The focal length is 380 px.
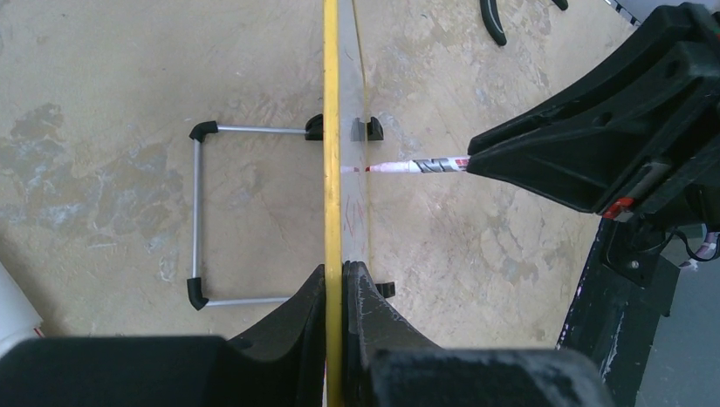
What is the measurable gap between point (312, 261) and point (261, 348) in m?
0.271

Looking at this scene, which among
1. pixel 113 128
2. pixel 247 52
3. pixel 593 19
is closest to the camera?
pixel 113 128

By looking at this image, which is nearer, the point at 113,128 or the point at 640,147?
the point at 640,147

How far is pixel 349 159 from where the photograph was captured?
0.560 ft

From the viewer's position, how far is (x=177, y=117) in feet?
1.063

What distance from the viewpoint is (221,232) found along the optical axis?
31.9cm

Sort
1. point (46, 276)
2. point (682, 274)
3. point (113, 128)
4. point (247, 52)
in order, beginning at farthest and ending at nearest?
point (682, 274), point (247, 52), point (113, 128), point (46, 276)

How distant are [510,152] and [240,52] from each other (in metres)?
0.262

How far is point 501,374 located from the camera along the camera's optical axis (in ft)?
0.106

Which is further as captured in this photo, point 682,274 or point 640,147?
point 682,274

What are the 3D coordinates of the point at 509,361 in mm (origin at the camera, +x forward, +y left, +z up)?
(33, -13, -14)

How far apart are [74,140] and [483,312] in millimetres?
395

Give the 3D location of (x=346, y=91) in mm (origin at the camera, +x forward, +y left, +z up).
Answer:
(165, 6, 49)

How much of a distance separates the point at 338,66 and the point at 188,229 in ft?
0.762

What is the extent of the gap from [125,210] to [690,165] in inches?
14.58

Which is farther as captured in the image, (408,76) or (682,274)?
(682,274)

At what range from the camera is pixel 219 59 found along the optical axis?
34.3 cm

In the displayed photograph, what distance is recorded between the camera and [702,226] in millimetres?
452

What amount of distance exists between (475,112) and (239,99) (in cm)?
24.7

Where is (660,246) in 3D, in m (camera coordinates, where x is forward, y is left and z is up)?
(0.438, -0.357, -0.051)

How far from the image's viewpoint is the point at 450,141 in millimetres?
397

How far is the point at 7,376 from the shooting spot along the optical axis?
3.2 cm

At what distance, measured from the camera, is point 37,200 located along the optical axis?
0.285m
